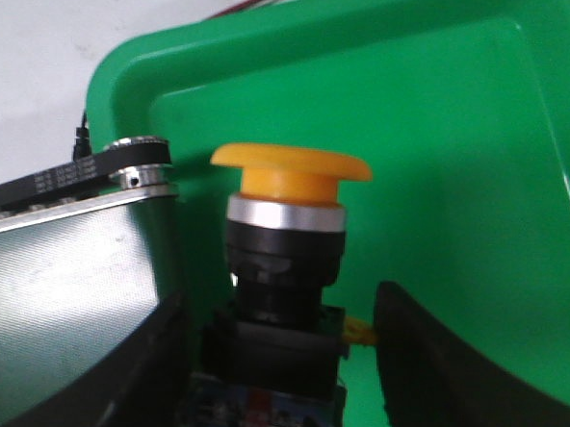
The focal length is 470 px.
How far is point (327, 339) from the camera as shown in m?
0.10

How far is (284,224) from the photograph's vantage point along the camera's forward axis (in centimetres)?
9.6

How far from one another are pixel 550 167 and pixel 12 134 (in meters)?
0.30

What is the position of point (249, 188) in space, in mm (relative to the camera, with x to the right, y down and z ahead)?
(-8, -6, 102)

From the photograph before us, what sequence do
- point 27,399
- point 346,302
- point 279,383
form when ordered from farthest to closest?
point 346,302
point 27,399
point 279,383

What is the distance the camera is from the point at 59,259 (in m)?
0.20

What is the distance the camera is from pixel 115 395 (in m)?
0.07

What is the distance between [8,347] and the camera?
19.4 centimetres

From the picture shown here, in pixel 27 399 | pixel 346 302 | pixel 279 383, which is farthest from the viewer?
pixel 346 302

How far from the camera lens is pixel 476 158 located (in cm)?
26.3

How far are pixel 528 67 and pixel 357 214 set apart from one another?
125 millimetres

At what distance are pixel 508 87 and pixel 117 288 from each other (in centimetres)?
22.8

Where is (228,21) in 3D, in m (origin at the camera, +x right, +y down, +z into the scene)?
(-0.029, -0.100, 0.243)

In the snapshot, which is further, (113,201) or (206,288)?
(206,288)

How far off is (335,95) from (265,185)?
0.18 metres

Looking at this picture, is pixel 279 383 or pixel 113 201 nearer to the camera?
pixel 279 383

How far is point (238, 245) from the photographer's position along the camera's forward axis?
0.10 m

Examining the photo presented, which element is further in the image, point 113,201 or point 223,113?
point 223,113

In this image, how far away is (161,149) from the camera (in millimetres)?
203

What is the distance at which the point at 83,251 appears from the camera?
0.20 meters

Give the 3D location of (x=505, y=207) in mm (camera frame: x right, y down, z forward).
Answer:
(120, -4, 261)

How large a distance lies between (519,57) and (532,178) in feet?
0.22

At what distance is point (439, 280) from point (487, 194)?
2.11 inches
